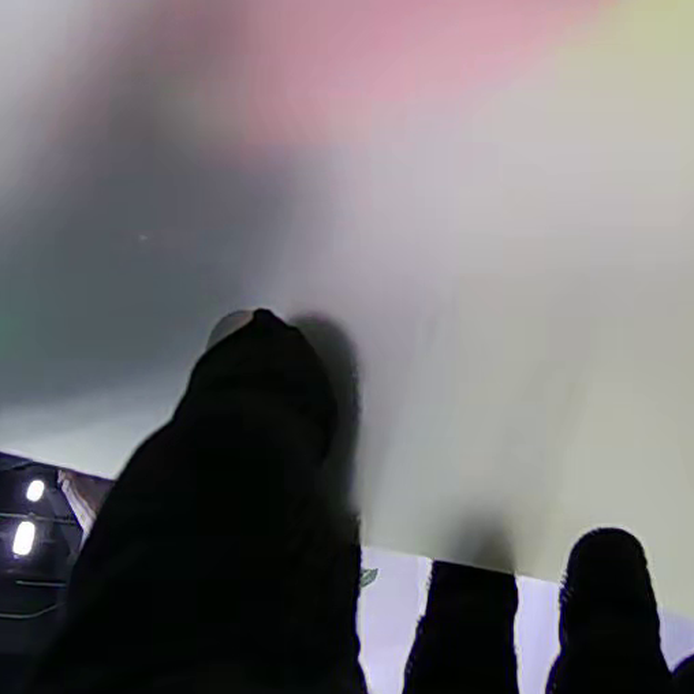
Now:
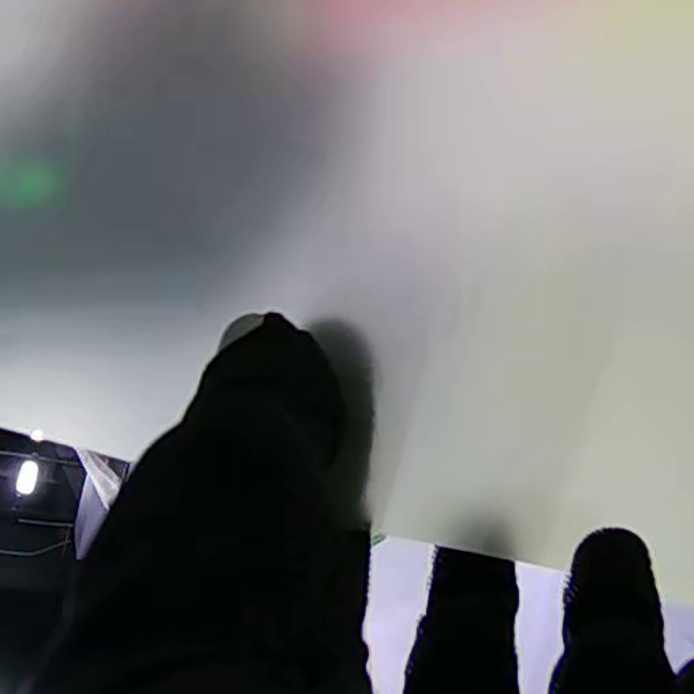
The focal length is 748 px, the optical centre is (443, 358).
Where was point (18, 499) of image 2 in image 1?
[15, 560]
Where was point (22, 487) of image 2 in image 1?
[19, 548]
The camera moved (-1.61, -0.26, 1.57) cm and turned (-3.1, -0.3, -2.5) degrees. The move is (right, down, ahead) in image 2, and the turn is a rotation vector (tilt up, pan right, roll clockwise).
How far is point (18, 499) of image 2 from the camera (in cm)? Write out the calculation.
Match in image 1: (15, 560)
Lens distortion: small
With the camera's turn undone = (15, 560) rotated by (3.1, 0.3, 2.5) degrees = (18, 498)
Shift in y = 498 - 499 = -1 px, too small to triangulate
Depth ~ 491.4 cm
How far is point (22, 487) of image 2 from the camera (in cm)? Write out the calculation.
Match in image 1: (19, 548)
Lens distortion: small
With the camera's turn undone = (19, 548) rotated by (3.1, 0.3, 2.5) degrees = (22, 487)
Shift in x = 22 - 22 = 0 px, too small to triangulate
Depth ~ 490.2 cm
